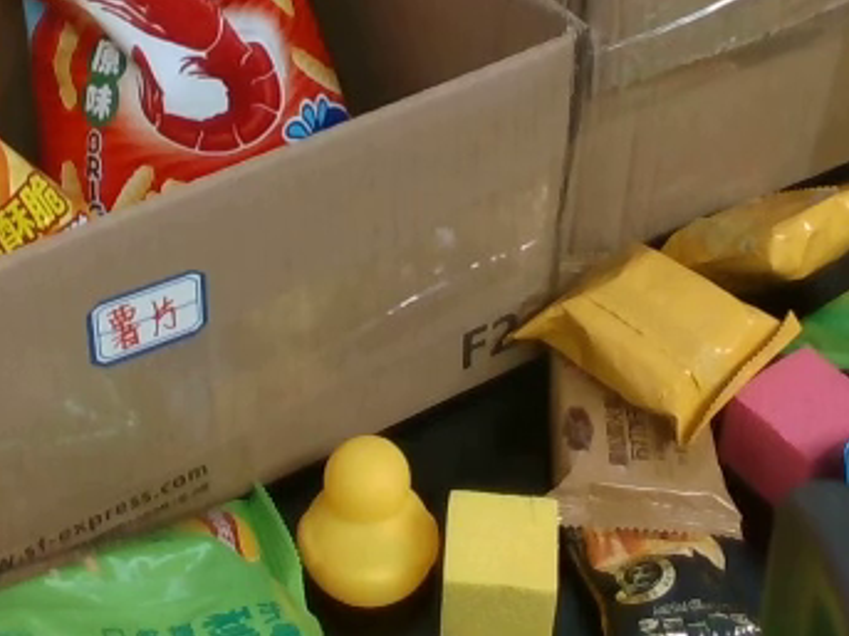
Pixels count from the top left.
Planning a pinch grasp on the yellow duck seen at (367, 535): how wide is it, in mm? I'd say 45 millimetres.
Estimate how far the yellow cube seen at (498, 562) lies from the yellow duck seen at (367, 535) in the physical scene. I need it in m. 0.047 metres
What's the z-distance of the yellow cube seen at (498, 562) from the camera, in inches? Roughly 19.0 inches.
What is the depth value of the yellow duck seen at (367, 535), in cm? 50.5 centimetres.
